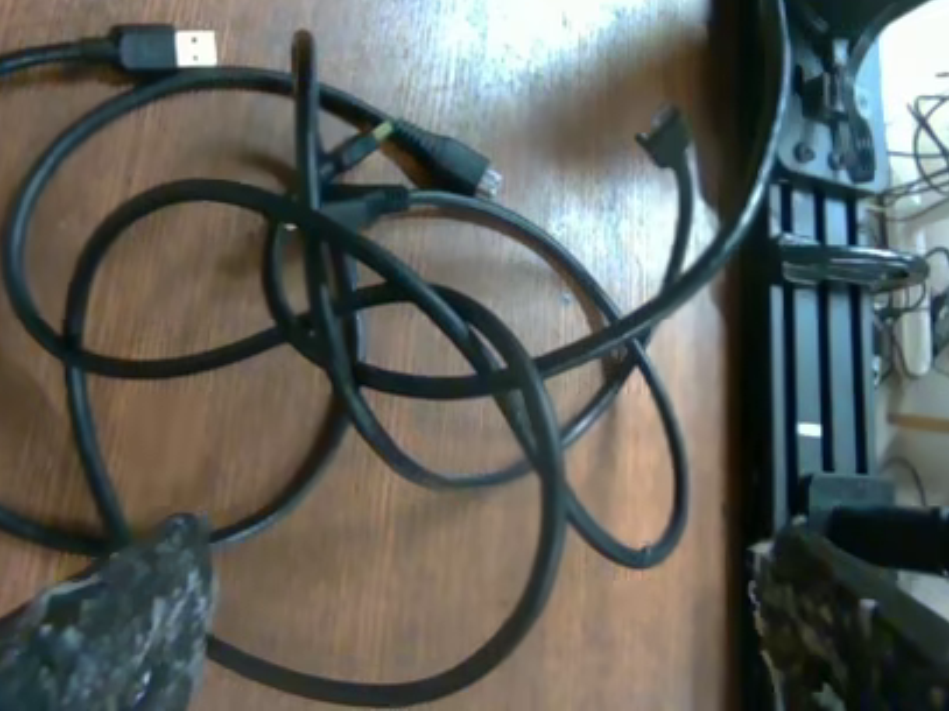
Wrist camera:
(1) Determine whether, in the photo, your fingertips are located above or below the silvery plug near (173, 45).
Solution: The fingertips appear below the silvery plug near (173, 45) in the photo.
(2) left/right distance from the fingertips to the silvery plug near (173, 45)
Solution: Looks like 11.1 centimetres left.
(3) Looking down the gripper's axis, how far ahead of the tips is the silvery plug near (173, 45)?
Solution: 19.4 centimetres forward.
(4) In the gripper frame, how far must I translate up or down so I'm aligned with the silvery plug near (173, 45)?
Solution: Go 3.6 centimetres up.
